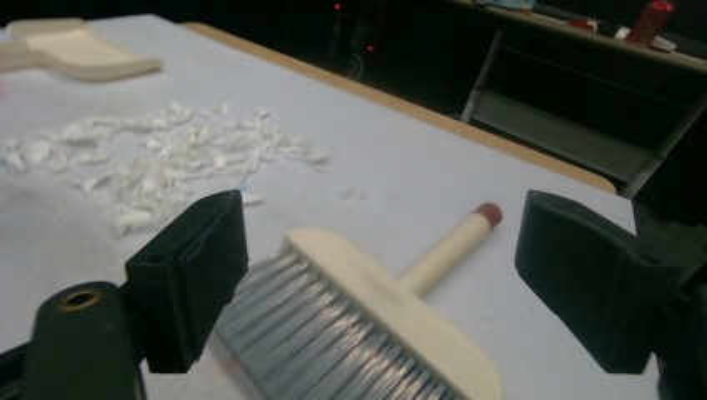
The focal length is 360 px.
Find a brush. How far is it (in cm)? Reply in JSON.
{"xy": [332, 334], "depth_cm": 20.4}
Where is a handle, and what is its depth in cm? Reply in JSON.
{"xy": [441, 259], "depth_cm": 27.6}
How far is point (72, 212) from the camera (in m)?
0.26
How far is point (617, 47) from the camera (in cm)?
96.3
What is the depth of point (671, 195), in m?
1.51
